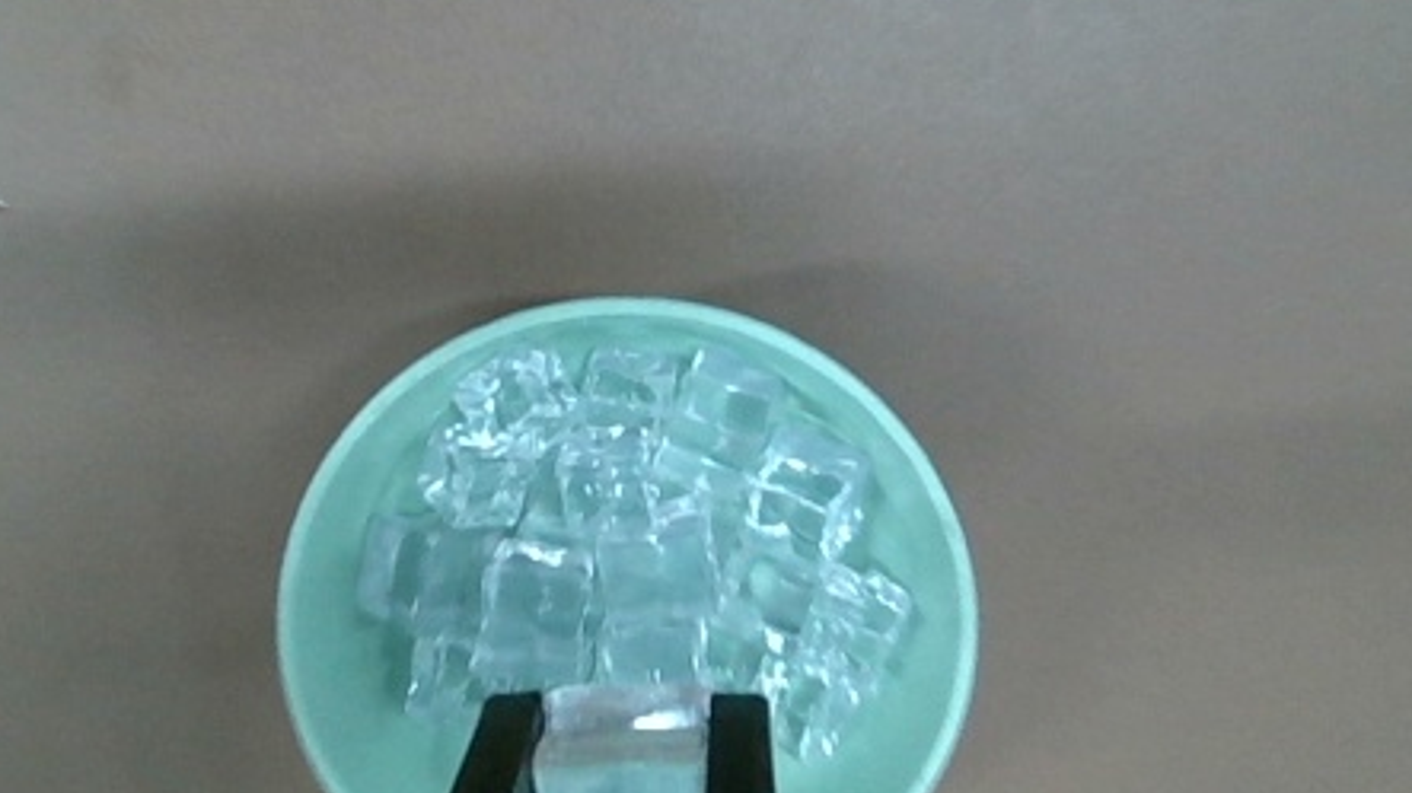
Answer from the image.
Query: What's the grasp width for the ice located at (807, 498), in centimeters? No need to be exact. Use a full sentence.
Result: The width across the ice located at (807, 498) works out to 2 centimeters.
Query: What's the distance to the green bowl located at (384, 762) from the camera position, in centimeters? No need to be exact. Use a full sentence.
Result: The green bowl located at (384, 762) has a depth from the camera of 25 centimeters.
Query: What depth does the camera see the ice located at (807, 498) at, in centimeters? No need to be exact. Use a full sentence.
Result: The ice located at (807, 498) is at a depth of 26 centimeters.
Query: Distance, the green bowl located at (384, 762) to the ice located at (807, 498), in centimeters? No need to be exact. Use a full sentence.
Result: As the crow flies, the green bowl located at (384, 762) to the ice located at (807, 498) is 10 centimeters.
